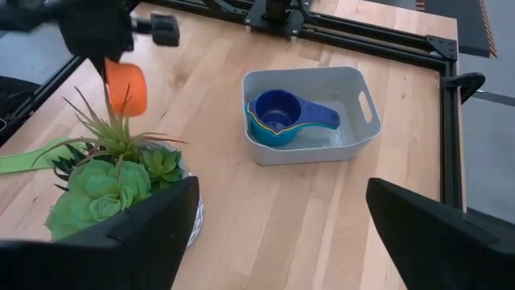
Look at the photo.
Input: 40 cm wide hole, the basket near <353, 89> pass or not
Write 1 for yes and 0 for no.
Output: 1
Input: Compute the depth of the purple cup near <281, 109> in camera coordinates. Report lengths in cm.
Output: 44.3 cm.
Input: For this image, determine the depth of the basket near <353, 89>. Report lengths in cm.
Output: 45.1 cm.
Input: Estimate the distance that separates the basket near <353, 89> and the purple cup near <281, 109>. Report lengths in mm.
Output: 132 mm.
